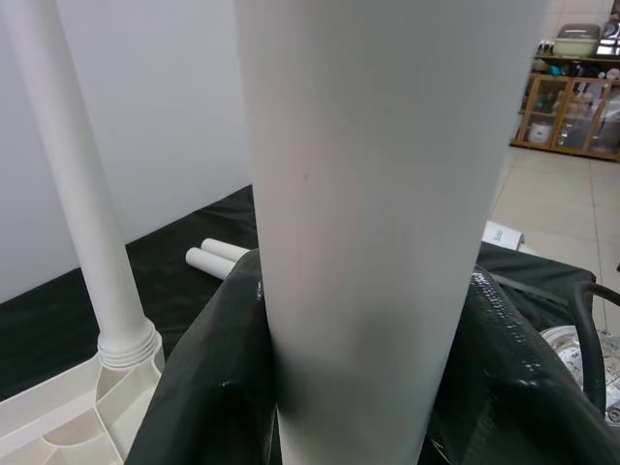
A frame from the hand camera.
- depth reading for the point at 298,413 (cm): 6.8
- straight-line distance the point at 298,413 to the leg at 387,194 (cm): 4.3
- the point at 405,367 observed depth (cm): 5.9
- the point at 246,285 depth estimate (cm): 7.1
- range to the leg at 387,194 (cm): 5.0
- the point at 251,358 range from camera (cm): 5.7
